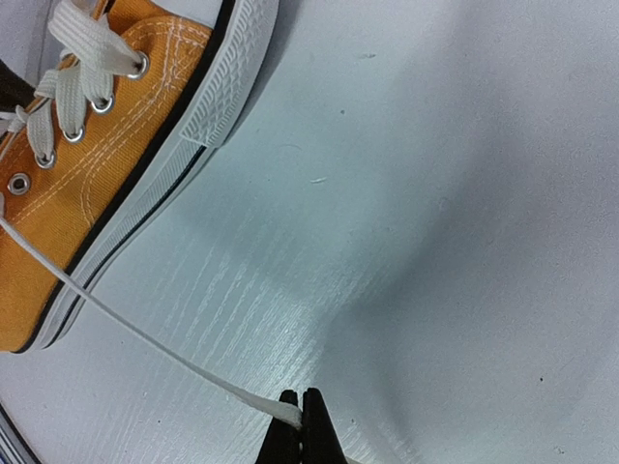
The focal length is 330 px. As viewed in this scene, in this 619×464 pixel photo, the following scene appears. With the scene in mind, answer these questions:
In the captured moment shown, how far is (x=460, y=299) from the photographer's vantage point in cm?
10.0

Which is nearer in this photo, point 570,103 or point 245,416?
point 570,103

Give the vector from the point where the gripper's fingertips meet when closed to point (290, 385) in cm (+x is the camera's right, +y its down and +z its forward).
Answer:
(-0.7, 0.6, 2.3)

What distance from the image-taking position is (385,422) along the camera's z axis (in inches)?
4.21

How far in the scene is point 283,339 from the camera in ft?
0.384

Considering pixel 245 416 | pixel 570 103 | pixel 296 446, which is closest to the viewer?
pixel 296 446

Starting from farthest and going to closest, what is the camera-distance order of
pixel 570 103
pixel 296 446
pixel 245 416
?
pixel 245 416, pixel 570 103, pixel 296 446

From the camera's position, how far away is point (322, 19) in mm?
112

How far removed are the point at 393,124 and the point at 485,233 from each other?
4.8 centimetres

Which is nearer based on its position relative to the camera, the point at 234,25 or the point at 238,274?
the point at 234,25

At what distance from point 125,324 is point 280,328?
0.256 ft

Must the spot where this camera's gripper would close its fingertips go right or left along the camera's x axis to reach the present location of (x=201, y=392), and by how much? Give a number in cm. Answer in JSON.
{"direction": "left", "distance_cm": 4.5}

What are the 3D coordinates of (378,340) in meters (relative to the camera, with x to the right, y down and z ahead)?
(0.026, 0.037, 0.108)

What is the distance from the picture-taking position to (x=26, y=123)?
0.086 meters

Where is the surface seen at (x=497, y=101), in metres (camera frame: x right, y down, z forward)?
(0.067, -0.046, 0.096)

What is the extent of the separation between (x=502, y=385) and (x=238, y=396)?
10.1 cm

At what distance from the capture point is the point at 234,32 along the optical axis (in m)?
0.090

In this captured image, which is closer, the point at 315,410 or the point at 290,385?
the point at 315,410

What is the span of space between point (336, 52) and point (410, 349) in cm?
10.9

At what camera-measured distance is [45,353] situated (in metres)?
0.162

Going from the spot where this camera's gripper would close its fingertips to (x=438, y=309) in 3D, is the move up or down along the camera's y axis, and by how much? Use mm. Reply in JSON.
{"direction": "up", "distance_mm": 26}

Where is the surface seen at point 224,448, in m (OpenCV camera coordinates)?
(-0.035, 0.096, 0.125)

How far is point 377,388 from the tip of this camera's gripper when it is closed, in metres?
0.028

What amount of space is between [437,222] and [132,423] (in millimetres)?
173

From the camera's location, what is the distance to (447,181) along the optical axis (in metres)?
0.102

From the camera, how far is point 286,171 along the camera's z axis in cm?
11.6

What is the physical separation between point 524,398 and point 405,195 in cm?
8.8
